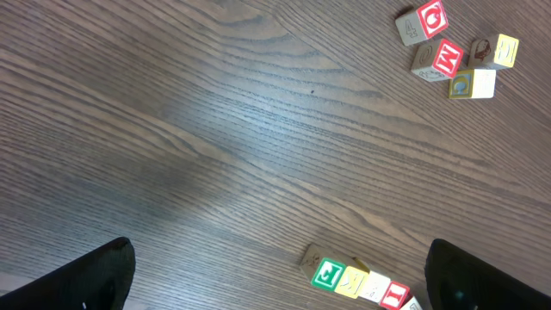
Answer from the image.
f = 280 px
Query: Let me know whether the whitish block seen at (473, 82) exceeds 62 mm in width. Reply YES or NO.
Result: NO
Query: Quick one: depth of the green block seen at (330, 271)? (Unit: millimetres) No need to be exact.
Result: 272 mm
